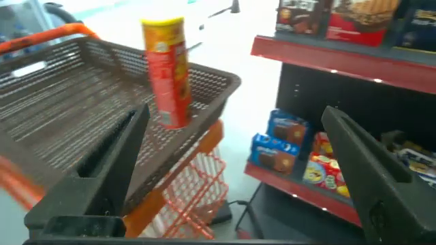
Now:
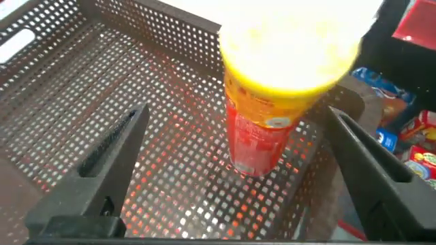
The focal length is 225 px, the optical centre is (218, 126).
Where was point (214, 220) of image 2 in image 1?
hidden
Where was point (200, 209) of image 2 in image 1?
hidden
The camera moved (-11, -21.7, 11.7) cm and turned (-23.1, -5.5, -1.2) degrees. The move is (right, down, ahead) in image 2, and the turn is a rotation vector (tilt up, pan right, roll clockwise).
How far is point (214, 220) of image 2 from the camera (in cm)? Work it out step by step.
In image 1: hidden, so can't triangulate
Estimated depth ≈ 28.5 cm
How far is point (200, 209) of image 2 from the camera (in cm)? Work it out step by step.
In image 1: hidden, so can't triangulate
Estimated depth ≈ 29.3 cm
